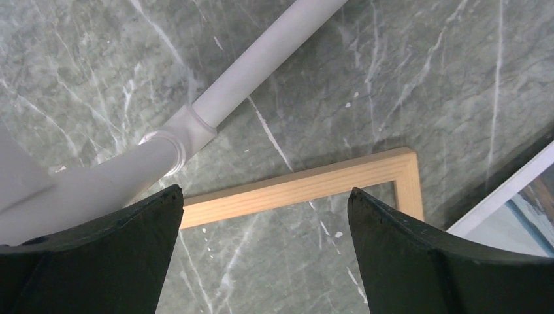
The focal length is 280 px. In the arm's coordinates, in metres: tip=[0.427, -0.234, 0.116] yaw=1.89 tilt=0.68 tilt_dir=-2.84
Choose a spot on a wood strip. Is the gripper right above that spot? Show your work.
Wood strip: at (374, 169)
Spot straight below the gripper: (268, 154)
Offset right in the image: about 0.088 m
Offset up in the image: about -0.008 m
Image right, in the arm's axes = (cos(yaw), sin(yaw)) = (cos(1.89), sin(1.89)) = (-0.314, 0.949)
Image up, in the arm's axes = (-sin(yaw), cos(yaw)) = (-0.949, -0.314)
Move = offset right * image right + offset up * image up = 0.088 * (-0.314, 0.949) + (-0.008) * (-0.949, -0.314) = (-0.020, 0.086) m
Goal = tip + move = (0.427, -0.234) + (-0.020, 0.086) = (0.407, -0.148) m
Distance to move = sqrt((-0.020)^2 + 0.086^2) = 0.088 m
Lined up (within 0.02 m)? 0.088 >= 0.02, so no
